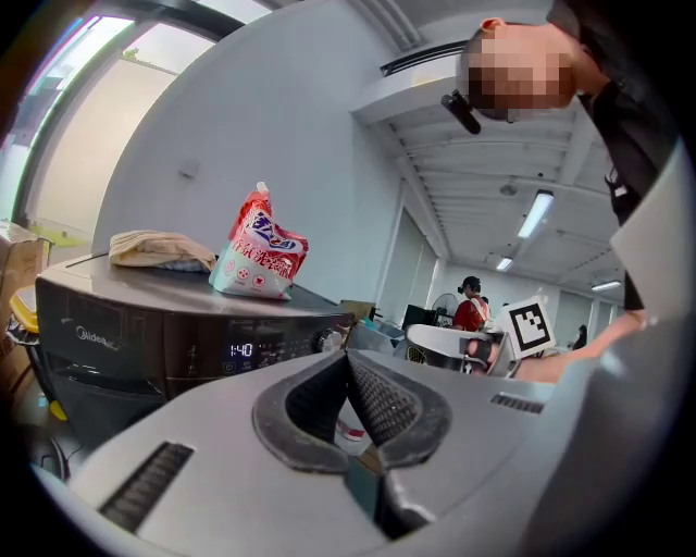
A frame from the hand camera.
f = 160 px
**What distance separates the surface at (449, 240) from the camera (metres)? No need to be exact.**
About 3.9 m

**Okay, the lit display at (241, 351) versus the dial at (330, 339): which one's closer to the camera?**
The lit display

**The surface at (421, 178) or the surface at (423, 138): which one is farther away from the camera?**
The surface at (421, 178)

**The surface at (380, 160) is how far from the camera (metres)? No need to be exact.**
About 1.5 m

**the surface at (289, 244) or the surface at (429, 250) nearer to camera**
The surface at (289, 244)

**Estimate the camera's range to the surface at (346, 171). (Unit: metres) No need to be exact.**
About 1.2 m

